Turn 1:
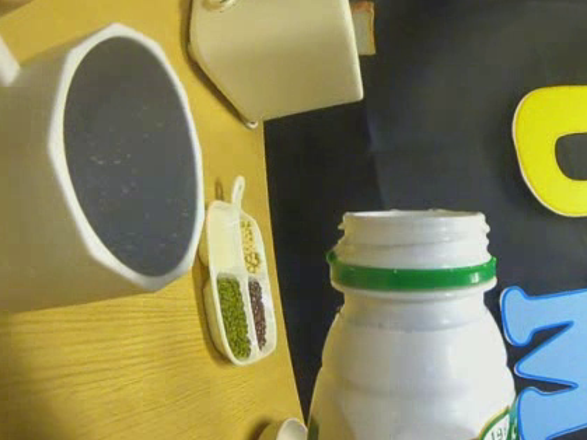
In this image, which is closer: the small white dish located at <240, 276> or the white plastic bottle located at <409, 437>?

The white plastic bottle

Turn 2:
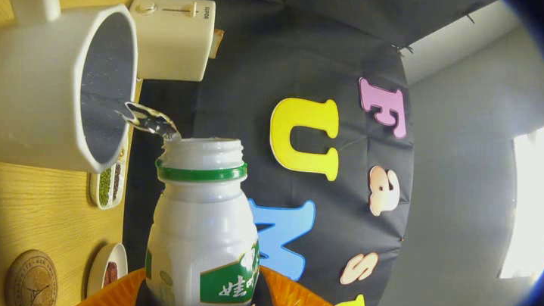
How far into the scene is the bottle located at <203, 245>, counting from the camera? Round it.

About 9 cm

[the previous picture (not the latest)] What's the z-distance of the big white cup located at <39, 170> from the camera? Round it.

About 8 cm

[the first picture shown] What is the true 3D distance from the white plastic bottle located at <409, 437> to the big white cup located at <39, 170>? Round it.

About 10 cm

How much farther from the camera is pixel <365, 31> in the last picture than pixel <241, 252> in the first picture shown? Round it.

83 cm

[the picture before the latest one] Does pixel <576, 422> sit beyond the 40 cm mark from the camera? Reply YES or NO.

YES

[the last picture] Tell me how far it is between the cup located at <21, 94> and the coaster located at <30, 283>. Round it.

About 19 cm

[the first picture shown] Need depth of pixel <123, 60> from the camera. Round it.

About 12 cm

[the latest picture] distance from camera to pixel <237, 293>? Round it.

About 9 cm

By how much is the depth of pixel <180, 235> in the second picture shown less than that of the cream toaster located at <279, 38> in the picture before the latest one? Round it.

33 cm

